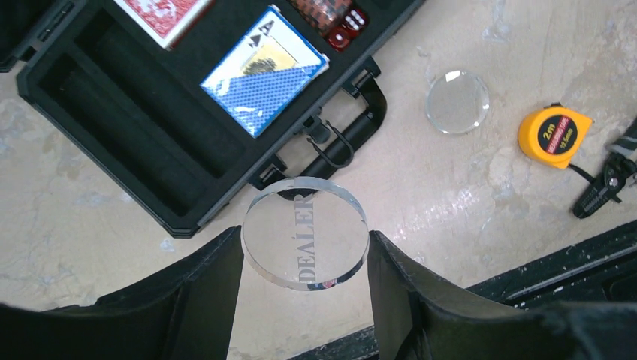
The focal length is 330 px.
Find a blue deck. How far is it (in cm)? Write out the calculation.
Location: (263, 79)
Endpoints: (226, 111), (301, 35)
Span in the image = sqrt((301 - 226)^2 + (111 - 35)^2) = 107 px
Physical span: about 9.0 cm
Depth = focal length * physical span / span in the image = 330 * 9.0 / 107 = 27.8 cm
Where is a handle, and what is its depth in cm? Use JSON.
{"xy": [365, 129], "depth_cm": 32.0}
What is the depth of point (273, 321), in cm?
37.2
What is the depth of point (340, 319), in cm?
37.1
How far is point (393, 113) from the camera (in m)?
0.34
